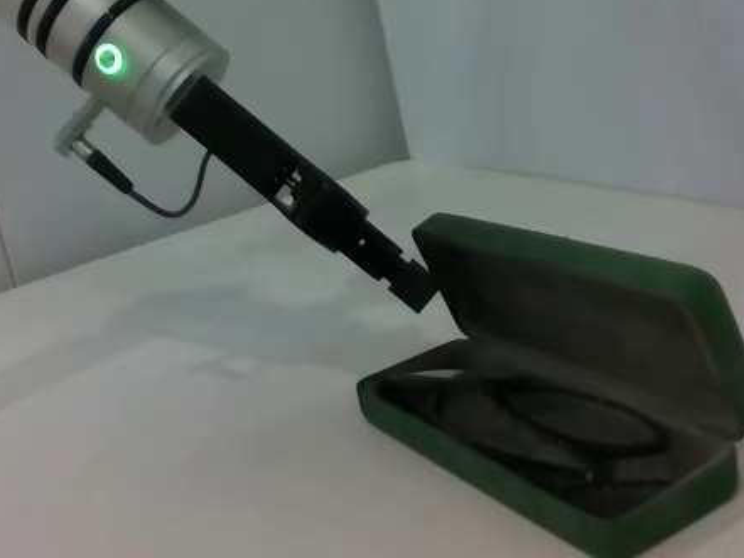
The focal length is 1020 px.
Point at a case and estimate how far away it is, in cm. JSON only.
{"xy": [594, 402], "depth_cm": 40.8}
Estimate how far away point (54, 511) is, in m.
0.45
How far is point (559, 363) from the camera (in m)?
0.42
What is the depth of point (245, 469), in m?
0.46
